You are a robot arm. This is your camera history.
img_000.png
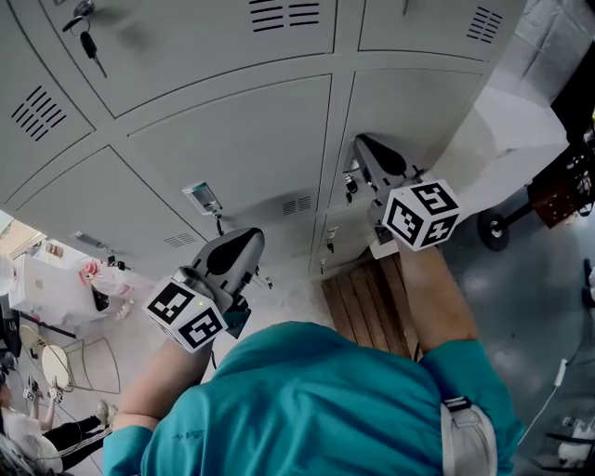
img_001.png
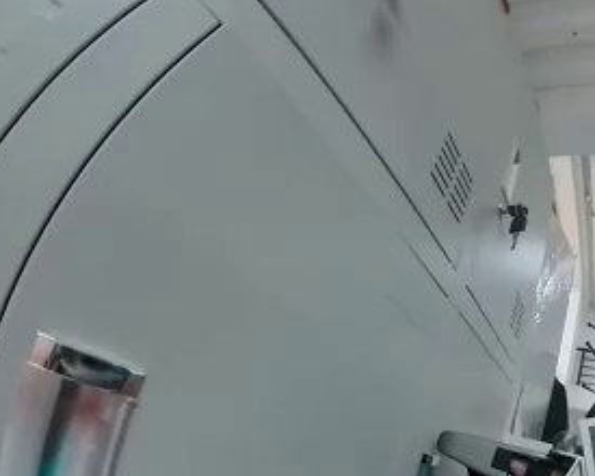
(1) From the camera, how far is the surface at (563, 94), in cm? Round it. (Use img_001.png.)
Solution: 125
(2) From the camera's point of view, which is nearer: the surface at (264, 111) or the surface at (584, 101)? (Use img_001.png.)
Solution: surface at (264, 111)
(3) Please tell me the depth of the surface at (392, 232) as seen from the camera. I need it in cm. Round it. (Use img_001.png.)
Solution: 24
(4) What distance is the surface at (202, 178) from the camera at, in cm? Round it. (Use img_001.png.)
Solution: 16
